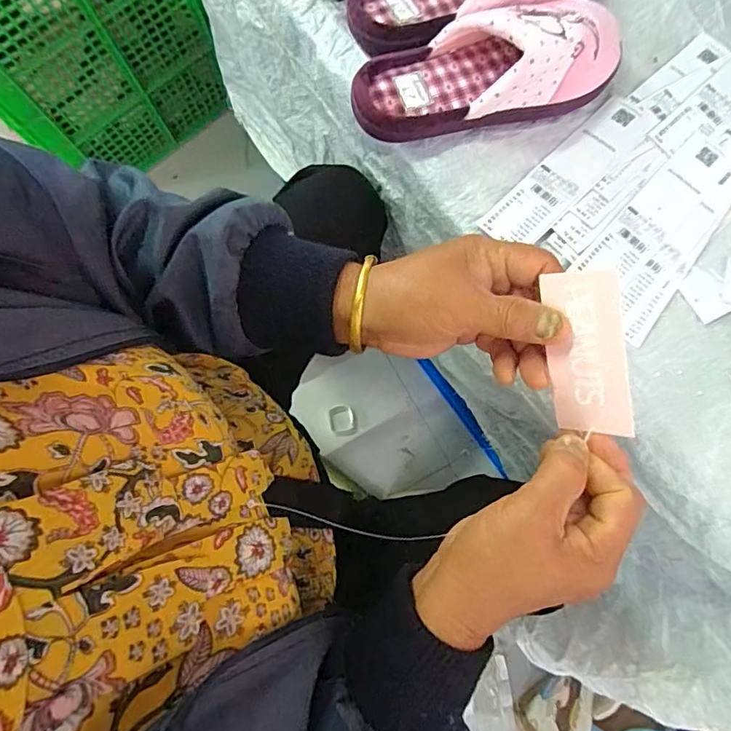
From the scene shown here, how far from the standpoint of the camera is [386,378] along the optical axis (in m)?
0.91

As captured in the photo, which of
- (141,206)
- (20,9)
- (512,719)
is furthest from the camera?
(512,719)

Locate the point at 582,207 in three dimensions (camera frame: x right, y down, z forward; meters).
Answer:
(0.184, -0.134, 0.400)

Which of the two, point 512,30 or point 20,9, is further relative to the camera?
point 20,9

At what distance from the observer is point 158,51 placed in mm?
839

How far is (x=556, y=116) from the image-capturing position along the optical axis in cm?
42.2

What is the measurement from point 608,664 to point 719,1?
0.68 m

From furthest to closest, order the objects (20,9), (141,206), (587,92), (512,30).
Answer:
(20,9) → (587,92) → (512,30) → (141,206)

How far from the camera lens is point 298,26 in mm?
469

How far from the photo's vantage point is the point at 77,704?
0.548 feet

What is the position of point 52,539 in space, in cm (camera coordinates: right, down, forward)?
(-10.5, 5.8, 17.5)

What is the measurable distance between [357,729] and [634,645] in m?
0.37

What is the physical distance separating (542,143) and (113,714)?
1.524 ft

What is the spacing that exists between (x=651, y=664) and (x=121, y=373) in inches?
20.84

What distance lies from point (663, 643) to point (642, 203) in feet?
1.33

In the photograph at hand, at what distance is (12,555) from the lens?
163 millimetres

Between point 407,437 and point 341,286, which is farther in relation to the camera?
point 407,437

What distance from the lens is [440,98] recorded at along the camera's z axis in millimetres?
405

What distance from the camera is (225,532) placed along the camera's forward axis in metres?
0.26

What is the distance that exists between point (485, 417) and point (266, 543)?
452 mm

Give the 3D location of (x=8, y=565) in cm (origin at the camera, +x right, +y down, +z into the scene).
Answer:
(-11.0, 6.1, 16.2)

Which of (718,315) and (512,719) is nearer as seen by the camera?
(718,315)
